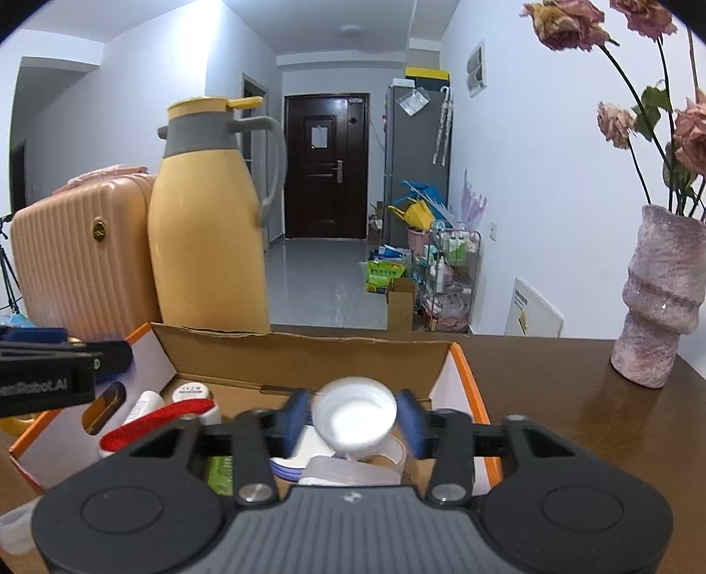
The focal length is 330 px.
What's the depth to point (x=185, y=195)? Use a full sentence.
=> The photo places point (x=185, y=195) at a depth of 28.6 cm.
Could you estimate how far the purple-rimmed disc at (x=287, y=468) is from the camera? Use a full sentence.
=> The purple-rimmed disc at (x=287, y=468) sits 22.4 cm from the camera.
Give the 3D distance separating the purple-rimmed disc at (x=287, y=468) and the white round cap at (x=355, y=415). Use a full sentence.
=> As the crow flies, the purple-rimmed disc at (x=287, y=468) to the white round cap at (x=355, y=415) is 12.3 cm.
Give me the depth of the white round cap at (x=355, y=415). Use a full sentence.
=> Along the camera's viewing axis, the white round cap at (x=355, y=415) is 13.7 cm out.
Tell me how far into the scene point (x=258, y=368) sits, measured from the camera. Use a full sentence.
=> Point (x=258, y=368) appears at a camera distance of 32.3 cm.
Can you tell if point (x=549, y=350) is closer to the camera than point (x=541, y=225)? Answer yes or no.
=> Yes.
Please give distance of point (x=294, y=126) from point (x=541, y=225). Use a full sentence.
=> The Euclidean distance from point (x=294, y=126) to point (x=541, y=225) measures 386.8 cm.
What depth would a depth sensor at the camera report for point (x=294, y=126)? Use a full sentence.
=> In camera coordinates, point (x=294, y=126) has a depth of 382.1 cm.
